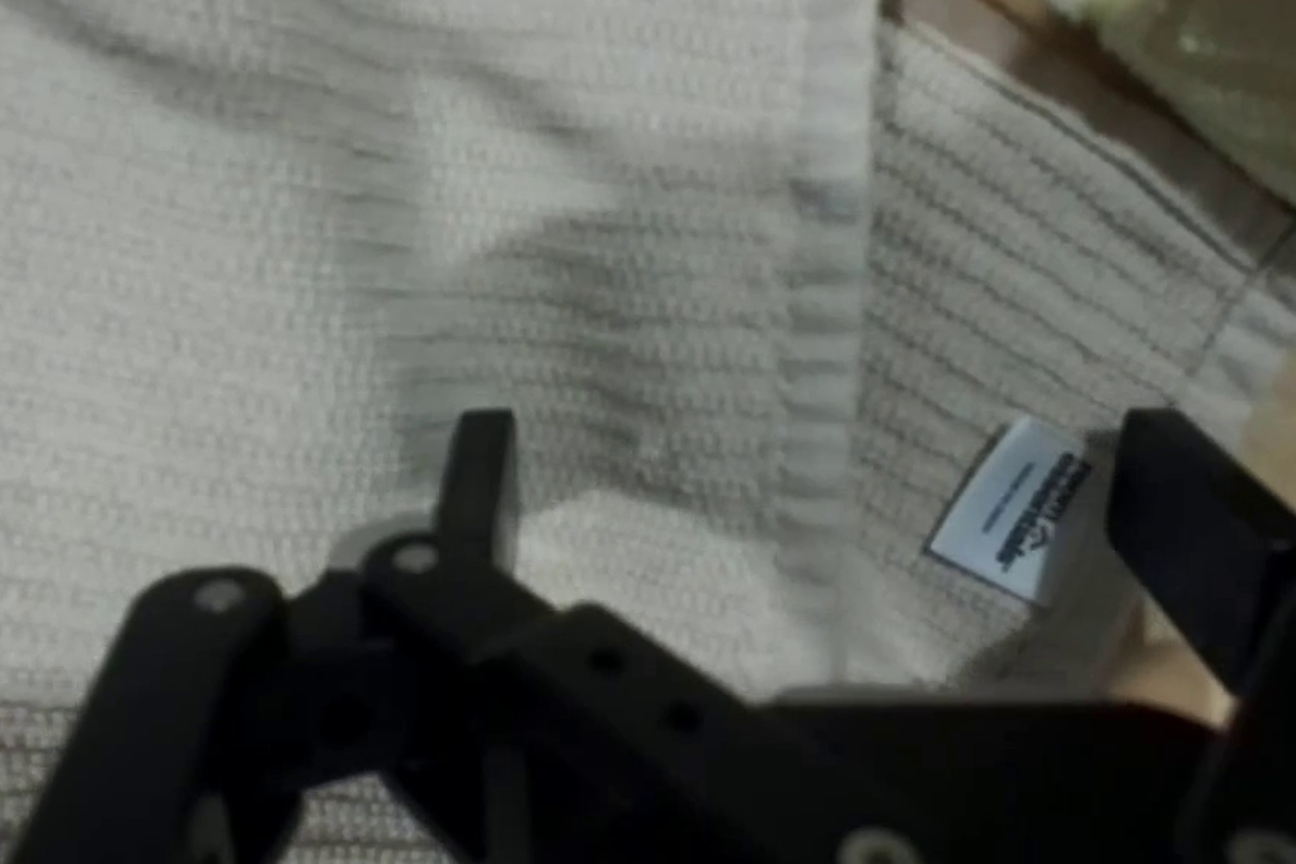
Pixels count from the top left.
What would you say the width of the small white tag located at 1026,513 is?
A. 21 millimetres
B. 39 millimetres
C. 73 millimetres
A. 21 millimetres
